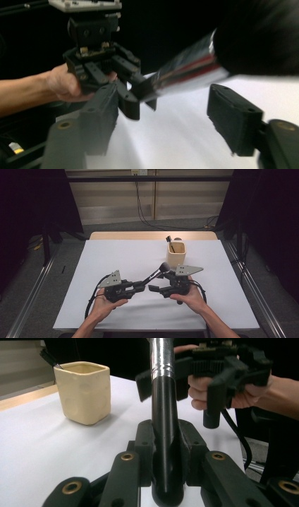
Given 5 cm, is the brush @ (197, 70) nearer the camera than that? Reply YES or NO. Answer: NO
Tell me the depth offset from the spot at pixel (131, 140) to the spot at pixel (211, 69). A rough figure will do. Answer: -21 cm
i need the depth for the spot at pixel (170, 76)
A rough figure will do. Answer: 8 cm
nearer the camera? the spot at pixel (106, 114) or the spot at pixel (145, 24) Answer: the spot at pixel (106, 114)
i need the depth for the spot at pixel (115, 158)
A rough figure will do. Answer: 24 cm
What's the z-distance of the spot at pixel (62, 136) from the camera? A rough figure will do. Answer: 6 cm
